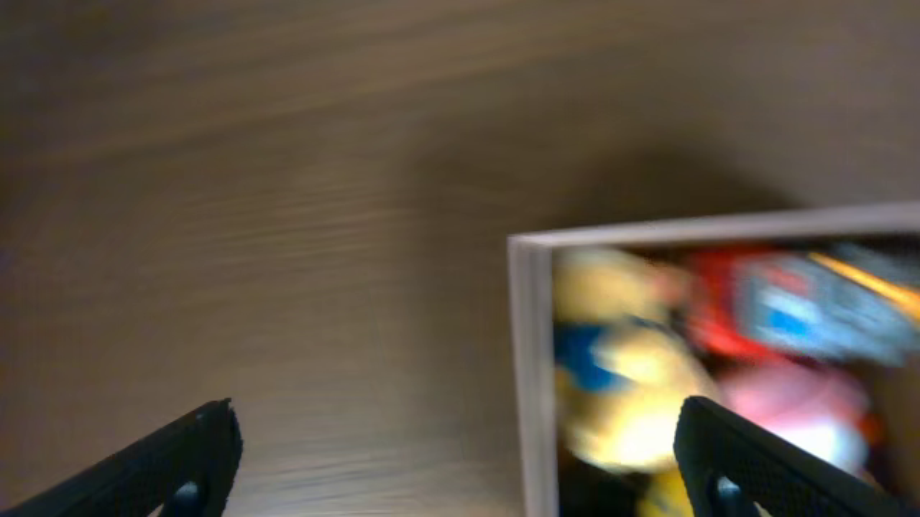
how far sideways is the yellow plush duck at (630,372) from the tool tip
Best guess: 8.3cm to the right.
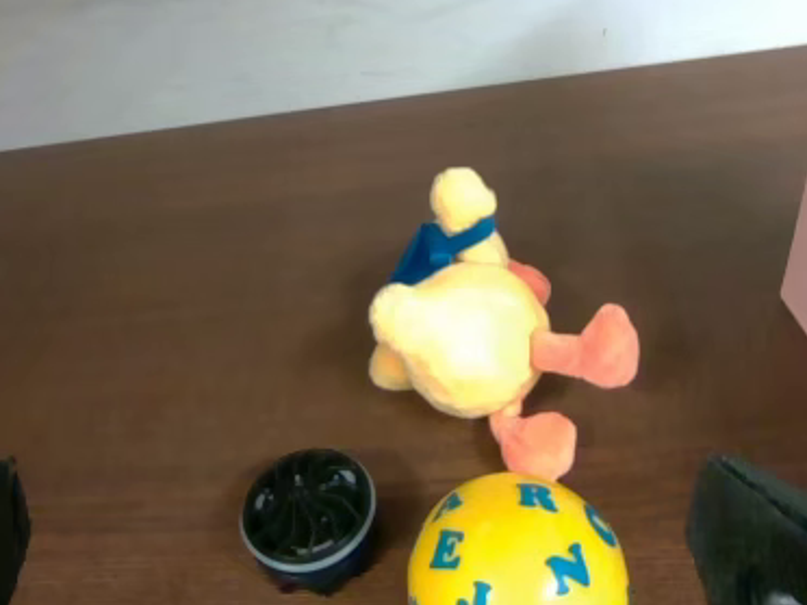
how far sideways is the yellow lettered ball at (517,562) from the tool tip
Best guess: 4.6cm to the right.
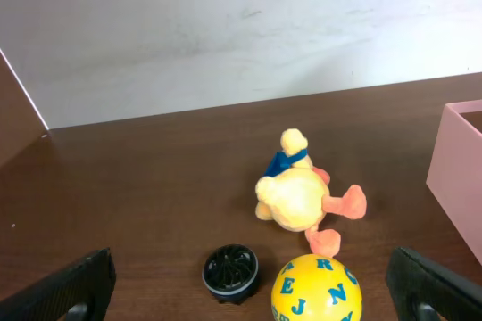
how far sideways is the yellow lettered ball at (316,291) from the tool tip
Best guess: 4.6cm to the right.
